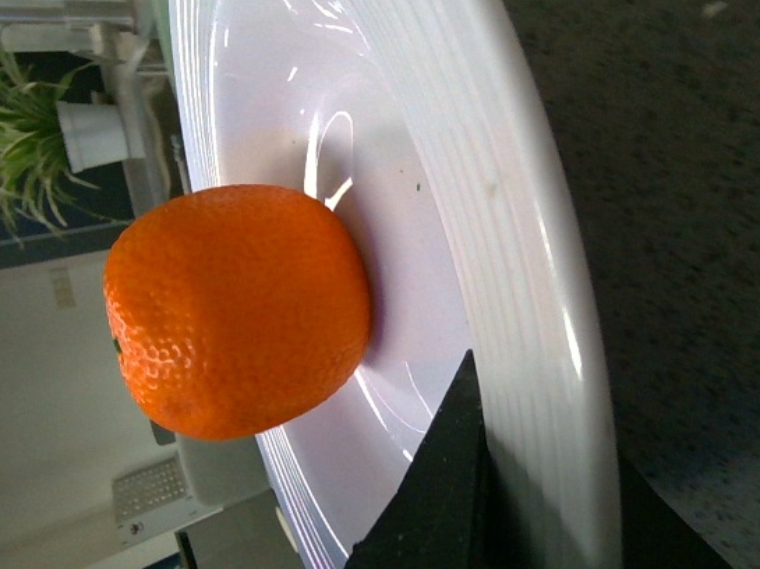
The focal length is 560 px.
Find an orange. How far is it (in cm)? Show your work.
Position in the image: (239, 297)
Edges: (116, 340), (366, 277)
Apparent size = √((366 − 116)² + (340 − 277)²) = 258 px
True size ≈ 6.2 cm
Distance from the camera = focal length × true size ÷ apparent size = 560 × 6.2 ÷ 258 = 13.5 cm
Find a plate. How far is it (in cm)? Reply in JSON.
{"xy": [353, 73], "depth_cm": 13.3}
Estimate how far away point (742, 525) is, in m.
0.141
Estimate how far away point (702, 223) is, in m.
0.134
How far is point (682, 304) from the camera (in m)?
0.143
